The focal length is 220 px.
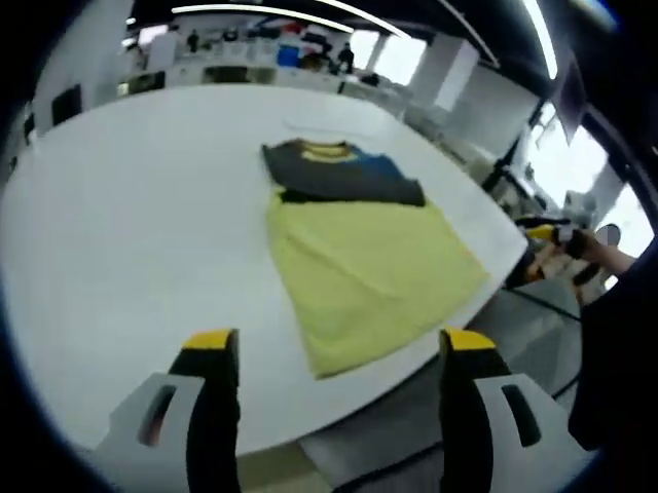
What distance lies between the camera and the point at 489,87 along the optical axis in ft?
10.140

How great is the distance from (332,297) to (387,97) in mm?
2454

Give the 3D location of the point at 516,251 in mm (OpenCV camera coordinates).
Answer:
(557, 32, 510)

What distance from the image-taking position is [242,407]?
13.1 cm

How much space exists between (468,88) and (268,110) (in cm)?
546.9

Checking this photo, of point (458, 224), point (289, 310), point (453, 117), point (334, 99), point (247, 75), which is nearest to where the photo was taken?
point (289, 310)

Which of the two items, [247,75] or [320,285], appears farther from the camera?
[247,75]

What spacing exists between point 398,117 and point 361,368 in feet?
8.745

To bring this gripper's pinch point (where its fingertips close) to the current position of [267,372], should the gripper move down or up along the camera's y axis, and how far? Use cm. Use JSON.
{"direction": "down", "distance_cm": 6.6}

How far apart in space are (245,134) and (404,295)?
1.509ft

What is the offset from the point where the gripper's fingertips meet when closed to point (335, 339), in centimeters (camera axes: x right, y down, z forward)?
(0.1, 4.8, 7.9)

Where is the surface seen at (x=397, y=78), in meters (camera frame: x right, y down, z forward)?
(1.586, -4.292, 4.457)

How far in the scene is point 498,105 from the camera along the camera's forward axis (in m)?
3.124

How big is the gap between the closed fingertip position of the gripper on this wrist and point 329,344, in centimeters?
8.9

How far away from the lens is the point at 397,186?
0.440 m

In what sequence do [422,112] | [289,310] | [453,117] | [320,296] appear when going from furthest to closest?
[453,117] → [422,112] → [320,296] → [289,310]

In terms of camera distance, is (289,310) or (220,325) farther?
(289,310)

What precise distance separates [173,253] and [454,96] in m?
5.143

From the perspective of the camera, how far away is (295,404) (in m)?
0.149

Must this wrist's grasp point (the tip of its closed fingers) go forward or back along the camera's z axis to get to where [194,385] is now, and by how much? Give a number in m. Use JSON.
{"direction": "back", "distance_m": 0.072}

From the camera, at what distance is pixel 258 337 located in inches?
7.09

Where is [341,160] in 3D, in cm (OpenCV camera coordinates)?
(1.0, -17.4, 45.4)

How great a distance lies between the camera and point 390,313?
0.242m

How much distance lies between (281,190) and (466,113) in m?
5.554

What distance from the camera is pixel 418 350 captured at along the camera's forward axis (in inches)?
8.68

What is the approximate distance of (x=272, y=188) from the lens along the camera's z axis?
320 millimetres

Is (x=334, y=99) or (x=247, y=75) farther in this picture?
(x=247, y=75)
